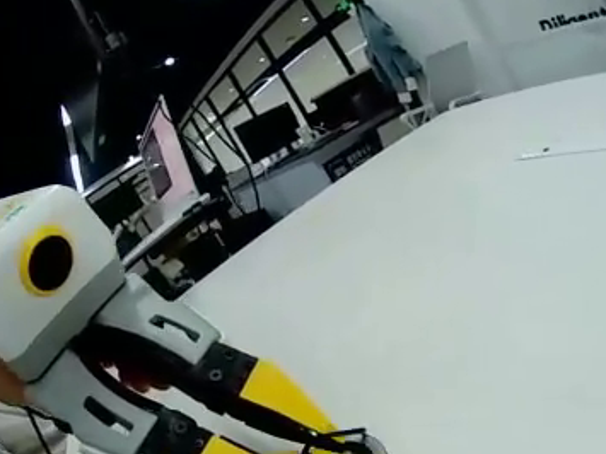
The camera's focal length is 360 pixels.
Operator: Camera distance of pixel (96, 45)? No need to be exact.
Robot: approx. 49 centimetres
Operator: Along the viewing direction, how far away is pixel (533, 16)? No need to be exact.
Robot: approx. 166 centimetres
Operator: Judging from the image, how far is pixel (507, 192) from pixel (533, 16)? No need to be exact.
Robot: approx. 230 centimetres
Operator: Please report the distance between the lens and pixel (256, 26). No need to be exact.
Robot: approx. 378 centimetres
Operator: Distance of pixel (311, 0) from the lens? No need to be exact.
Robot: approx. 330 centimetres
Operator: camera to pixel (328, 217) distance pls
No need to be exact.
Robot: approx. 55 centimetres
